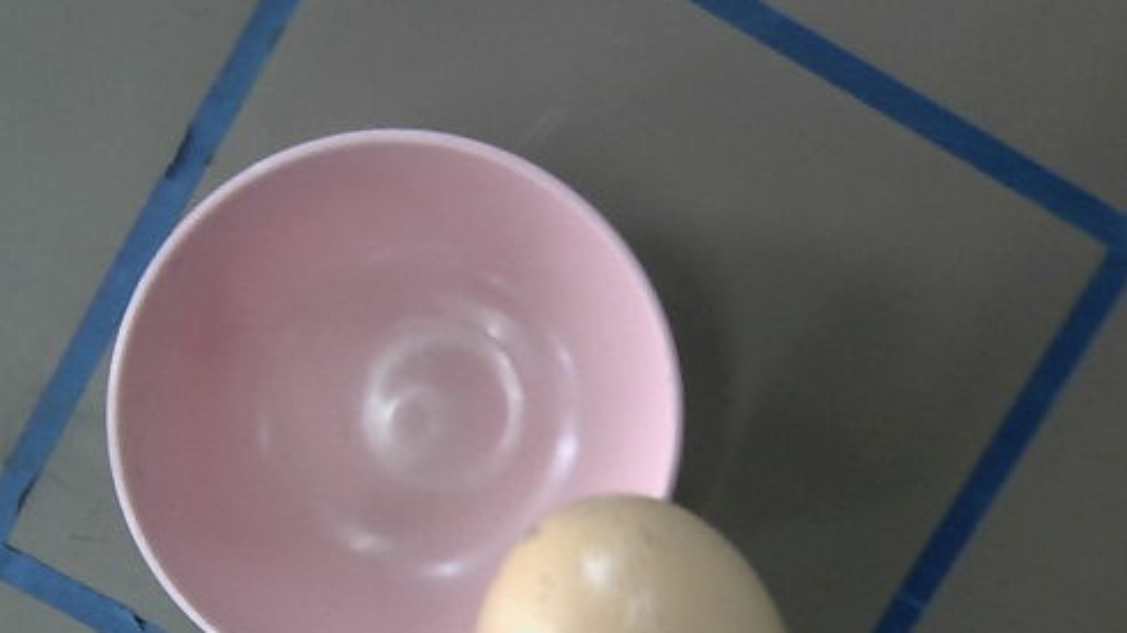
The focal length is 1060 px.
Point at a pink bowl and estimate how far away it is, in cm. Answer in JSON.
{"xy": [395, 349], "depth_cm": 28.6}
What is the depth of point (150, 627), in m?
0.302
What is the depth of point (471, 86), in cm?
28.7
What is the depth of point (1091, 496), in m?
0.290
